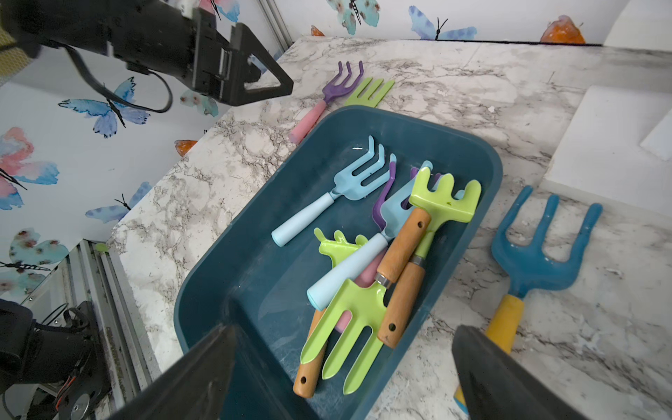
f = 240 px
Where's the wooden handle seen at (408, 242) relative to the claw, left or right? Going by the photo, right.
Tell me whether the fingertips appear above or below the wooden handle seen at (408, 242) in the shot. The fingertips appear below the wooden handle seen at (408, 242) in the shot.
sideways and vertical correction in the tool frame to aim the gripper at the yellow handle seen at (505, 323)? The alignment correction needed for the yellow handle seen at (505, 323) in the tool frame is 147 millimetres to the right and 89 millimetres down.
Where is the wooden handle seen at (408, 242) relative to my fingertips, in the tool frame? It's 72 millimetres to the right, 52 millimetres down and 143 millimetres forward.
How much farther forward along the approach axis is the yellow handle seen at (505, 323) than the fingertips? It's 82 millimetres.
